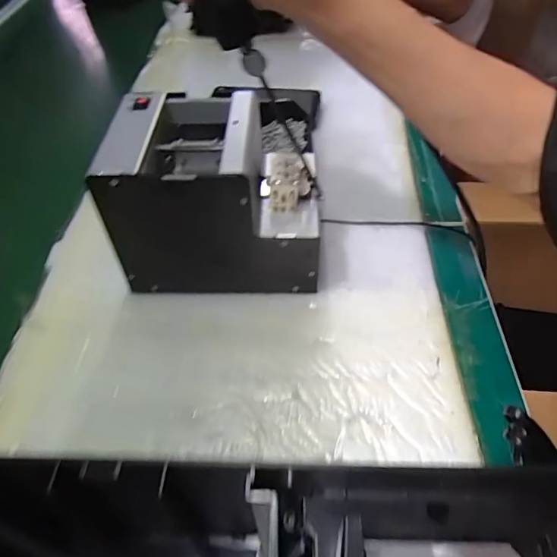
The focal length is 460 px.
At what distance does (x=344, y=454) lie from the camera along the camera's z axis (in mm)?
337

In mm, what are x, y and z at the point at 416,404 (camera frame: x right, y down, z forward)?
(108, 99, 360)

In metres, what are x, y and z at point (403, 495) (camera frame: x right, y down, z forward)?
(0.061, 0.106, 0.226)

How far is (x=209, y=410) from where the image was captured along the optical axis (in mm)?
368

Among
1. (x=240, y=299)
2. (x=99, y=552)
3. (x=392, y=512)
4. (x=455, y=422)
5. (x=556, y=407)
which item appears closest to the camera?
(x=392, y=512)

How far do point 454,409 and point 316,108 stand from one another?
45.0cm

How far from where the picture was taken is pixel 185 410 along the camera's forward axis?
36.9 centimetres

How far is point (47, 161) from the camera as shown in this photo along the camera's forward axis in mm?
2082

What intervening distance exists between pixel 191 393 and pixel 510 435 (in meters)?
0.237

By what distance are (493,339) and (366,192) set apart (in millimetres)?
228

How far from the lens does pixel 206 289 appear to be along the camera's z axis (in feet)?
1.463

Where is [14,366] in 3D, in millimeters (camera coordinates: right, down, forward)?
(-228, 76, 398)

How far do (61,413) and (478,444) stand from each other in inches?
12.64

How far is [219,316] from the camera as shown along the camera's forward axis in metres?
0.432

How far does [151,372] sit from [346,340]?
172mm

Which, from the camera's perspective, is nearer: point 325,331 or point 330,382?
point 330,382

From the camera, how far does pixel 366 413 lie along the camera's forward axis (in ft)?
1.180

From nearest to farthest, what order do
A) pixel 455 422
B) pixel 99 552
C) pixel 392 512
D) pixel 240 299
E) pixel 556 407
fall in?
1. pixel 392 512
2. pixel 99 552
3. pixel 455 422
4. pixel 240 299
5. pixel 556 407

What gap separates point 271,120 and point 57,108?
1770 mm

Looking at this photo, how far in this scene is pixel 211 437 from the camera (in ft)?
1.150

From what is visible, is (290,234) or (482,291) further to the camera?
(482,291)

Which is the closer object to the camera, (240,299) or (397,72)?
(397,72)

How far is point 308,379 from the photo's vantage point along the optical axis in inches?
14.94
